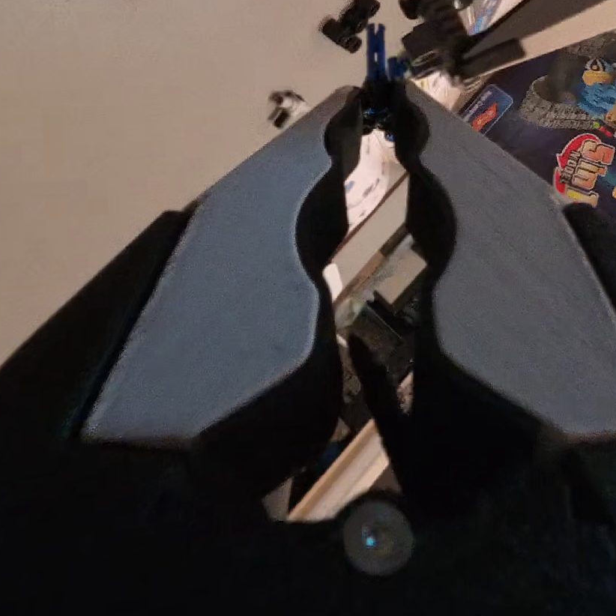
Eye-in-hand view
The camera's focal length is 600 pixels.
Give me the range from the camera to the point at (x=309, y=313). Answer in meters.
0.08m from the camera.
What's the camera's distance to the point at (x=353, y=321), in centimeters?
Looks like 443cm.
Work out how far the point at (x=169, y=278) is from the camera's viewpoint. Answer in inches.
It's roughly 3in from the lens.
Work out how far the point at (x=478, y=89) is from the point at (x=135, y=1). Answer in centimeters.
Around 40cm.
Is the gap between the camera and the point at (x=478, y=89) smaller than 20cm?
No
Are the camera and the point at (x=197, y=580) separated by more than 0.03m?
Yes
